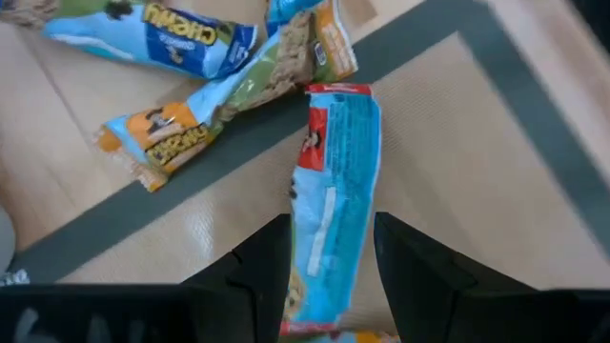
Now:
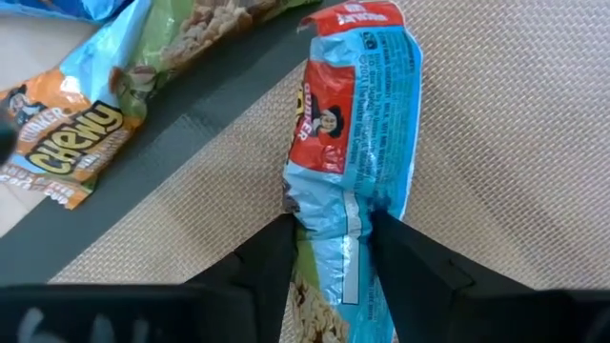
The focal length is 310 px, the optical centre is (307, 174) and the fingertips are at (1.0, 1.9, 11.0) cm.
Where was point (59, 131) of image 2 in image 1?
[172, 137]
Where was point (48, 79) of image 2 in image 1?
[178, 107]
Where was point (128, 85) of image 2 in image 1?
[218, 116]
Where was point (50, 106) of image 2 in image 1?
[175, 122]
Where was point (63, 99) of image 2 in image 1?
[183, 119]
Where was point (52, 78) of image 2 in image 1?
[181, 107]
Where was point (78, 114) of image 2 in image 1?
[189, 129]
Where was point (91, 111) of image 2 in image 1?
[197, 128]
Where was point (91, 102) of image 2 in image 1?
[199, 122]
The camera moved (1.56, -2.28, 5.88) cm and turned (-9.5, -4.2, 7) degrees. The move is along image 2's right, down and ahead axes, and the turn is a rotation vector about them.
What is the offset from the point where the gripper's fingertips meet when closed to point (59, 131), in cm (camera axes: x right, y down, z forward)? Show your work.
In image 1: (172, 137)
Lens distortion: small
Corrected for the turn = (172, 137) rotated by (9.5, 4.2, -7) degrees = (188, 101)
Disparity in x = 188 - 59 = 129 px
Pixels from centre = 188 - 307 = -119 px
Depth = (focal length * move right - pixels from centre * move ahead) / disparity = (310 * 1.56 - (-119) * 5.88) / 129 = (483.6 - (-699.72)) / 129 = 1183.32 / 129 = 9.2 cm
Right of the camera = (x - centre x) * depth / focal length = (59 - 307) * 9.2 / 310 = -7.4 cm
Down from the camera = (y - centre y) * depth / focal length = (131 - 174) * 9.2 / 310 = -1.3 cm
Offset = (right, down, depth) - fingertips = (-7.4, -1.3, 9.2) - (1.0, 1.9, 11.0) = (-8.4, -3.2, -1.8) cm
If I closed now, would that point be between the fingertips? no
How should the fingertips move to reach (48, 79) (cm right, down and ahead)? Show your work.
In image 1: (178, 107)
Lens distortion: small
Corrected for the turn = (178, 107) rotated by (9.5, 4.2, -7) degrees = (188, 69)
Disparity in x = 188 - 48 = 140 px
Pixels from centre = 188 - 307 = -119 px
Depth = (focal length * move right - pixels from centre * move ahead) / disparity = (310 * 1.56 - (-119) * 5.88) / 140 = (483.6 - (-699.72)) / 140 = 1183.32 / 140 = 8.5 cm
Right of the camera: about -7.3 cm
Down from the camera: about -2.6 cm
Offset = (right, down, depth) - fingertips = (-7.3, -2.6, 8.5) - (1.0, 1.9, 11.0) = (-8.3, -4.5, -2.5) cm
If I closed now, would that point be between the fingertips? no
